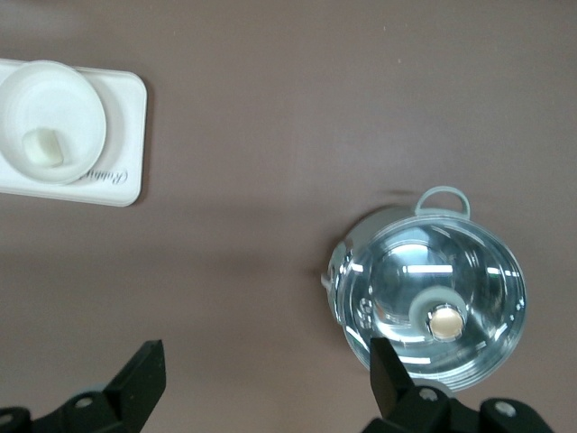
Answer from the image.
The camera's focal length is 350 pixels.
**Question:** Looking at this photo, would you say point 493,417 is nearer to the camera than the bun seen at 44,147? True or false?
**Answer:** true

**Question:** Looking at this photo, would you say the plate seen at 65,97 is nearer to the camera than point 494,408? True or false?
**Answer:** false

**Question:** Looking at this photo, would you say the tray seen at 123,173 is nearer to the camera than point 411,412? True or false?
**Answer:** false

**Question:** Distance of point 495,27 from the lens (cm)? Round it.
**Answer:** 53

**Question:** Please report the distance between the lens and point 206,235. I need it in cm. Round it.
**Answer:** 60

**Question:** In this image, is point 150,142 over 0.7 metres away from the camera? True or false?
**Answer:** false

